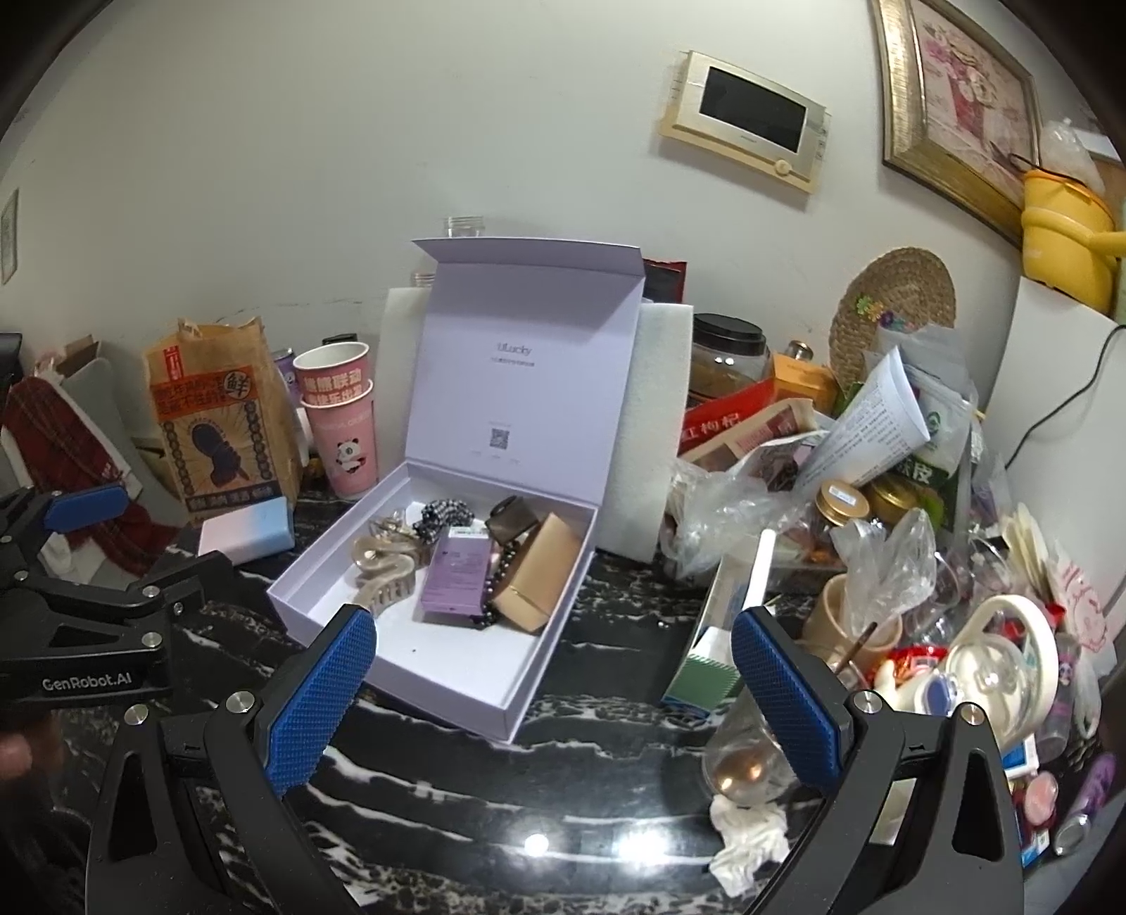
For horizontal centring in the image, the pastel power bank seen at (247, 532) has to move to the right.
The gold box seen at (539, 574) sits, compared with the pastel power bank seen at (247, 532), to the right in the photo.
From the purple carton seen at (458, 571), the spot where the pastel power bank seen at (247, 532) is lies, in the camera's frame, 25.2 cm left, 2.1 cm up and 2.3 cm forward.
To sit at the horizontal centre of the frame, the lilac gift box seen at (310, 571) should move right.
